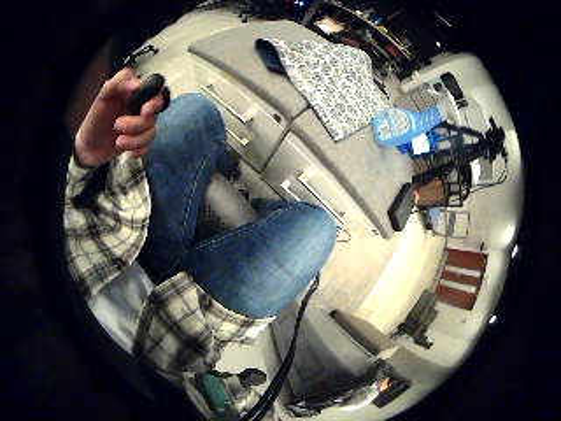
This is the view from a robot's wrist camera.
**Question:** What is the distance between the camera and the point at 281,300?
A. 11 cm B. 34 cm C. 59 cm D. 20 cm
**Answer:** D.

**Question:** How far is the point at 262,314 from the point at 193,160?
A. 30 cm B. 15 cm C. 60 cm D. 118 cm
**Answer:** A.

**Question:** From this vantage point, how far off is the point at 262,314?
A. 31 cm B. 18 cm
**Answer:** B.

**Question:** Depth comparison between the point at 276,164 and the point at 207,158: which is farther?
A. the point at 207,158 B. the point at 276,164
**Answer:** B.

